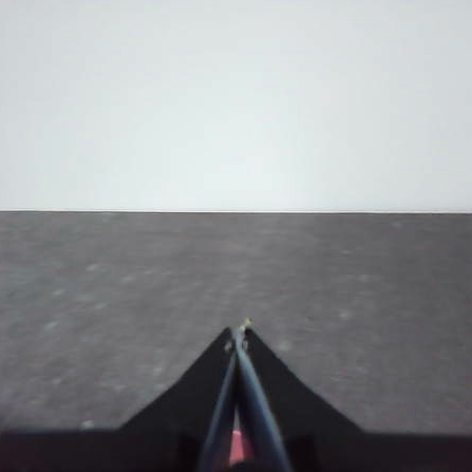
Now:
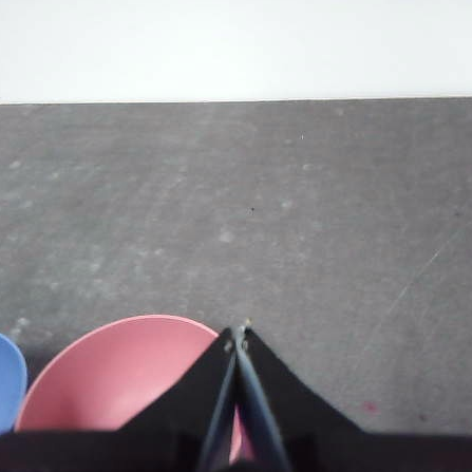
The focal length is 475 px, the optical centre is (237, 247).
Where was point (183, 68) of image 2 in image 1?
[246, 183]
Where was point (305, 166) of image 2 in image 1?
[363, 277]
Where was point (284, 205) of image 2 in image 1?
[342, 315]
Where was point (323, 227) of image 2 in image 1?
[382, 341]
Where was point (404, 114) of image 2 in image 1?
[461, 228]
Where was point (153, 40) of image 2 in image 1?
[221, 160]
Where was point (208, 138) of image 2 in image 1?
[268, 247]
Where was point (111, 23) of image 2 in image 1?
[185, 146]
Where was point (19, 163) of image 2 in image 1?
[96, 266]
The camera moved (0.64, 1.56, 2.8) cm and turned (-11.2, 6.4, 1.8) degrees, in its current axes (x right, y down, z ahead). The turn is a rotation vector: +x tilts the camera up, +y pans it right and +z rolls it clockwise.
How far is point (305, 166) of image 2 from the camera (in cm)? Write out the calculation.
Match in image 1: (363, 277)
Lens distortion: small
With the camera's turn undone = (363, 277) rotated by (11.2, -6.4, -1.8) degrees = (308, 181)
Disparity in y = 181 - 166 = 15 px
Pixels from centre = 181 - 247 = -66 px
Depth = (focal length * move down - pixels from centre * move ahead) / disparity = (475 * 1.56 - (-66) * 2.8) / 15 = (741 - (-184.8)) / 15 = 925.8 / 15 = 61.7 cm
